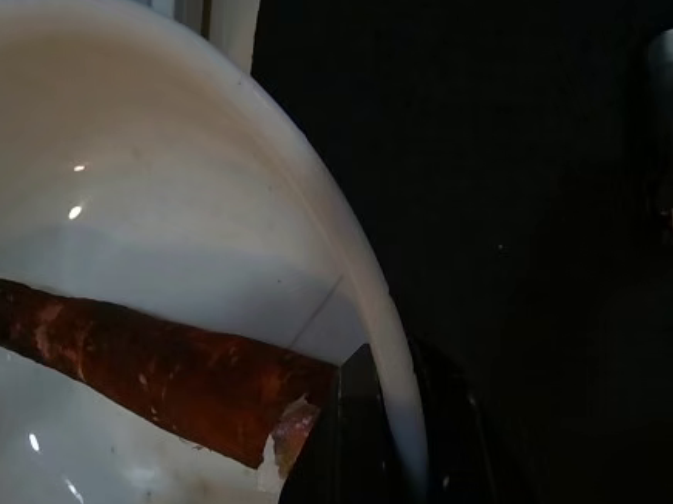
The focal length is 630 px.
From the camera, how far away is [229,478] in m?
0.156

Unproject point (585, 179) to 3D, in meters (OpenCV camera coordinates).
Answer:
(0.266, -0.077, 0.667)

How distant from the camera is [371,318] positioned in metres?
0.077

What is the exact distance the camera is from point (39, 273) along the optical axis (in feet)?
0.502

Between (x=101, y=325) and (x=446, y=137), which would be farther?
(x=446, y=137)

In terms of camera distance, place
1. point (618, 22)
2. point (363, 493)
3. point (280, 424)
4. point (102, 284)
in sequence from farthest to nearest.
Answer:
point (618, 22) > point (102, 284) > point (280, 424) > point (363, 493)

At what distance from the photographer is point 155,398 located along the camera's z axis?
124 mm

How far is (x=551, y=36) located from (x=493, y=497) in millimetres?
673

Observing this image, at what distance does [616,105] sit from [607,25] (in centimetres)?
8.0

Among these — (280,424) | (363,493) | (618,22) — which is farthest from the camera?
(618,22)

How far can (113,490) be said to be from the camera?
6.29 inches

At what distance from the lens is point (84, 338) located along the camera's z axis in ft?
0.450

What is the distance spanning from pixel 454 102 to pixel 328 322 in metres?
0.621

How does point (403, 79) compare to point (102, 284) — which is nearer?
point (102, 284)

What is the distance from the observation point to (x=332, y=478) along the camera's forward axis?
7.0cm

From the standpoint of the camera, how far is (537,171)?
26.83 inches

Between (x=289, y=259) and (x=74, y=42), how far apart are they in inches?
2.00

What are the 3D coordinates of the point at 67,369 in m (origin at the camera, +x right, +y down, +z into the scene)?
(-0.060, 0.026, 0.142)

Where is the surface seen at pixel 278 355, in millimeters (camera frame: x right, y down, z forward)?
(-11, 19, 116)

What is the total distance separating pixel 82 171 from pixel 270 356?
0.205ft

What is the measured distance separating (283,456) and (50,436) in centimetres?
9.4

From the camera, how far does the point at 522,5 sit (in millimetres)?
661
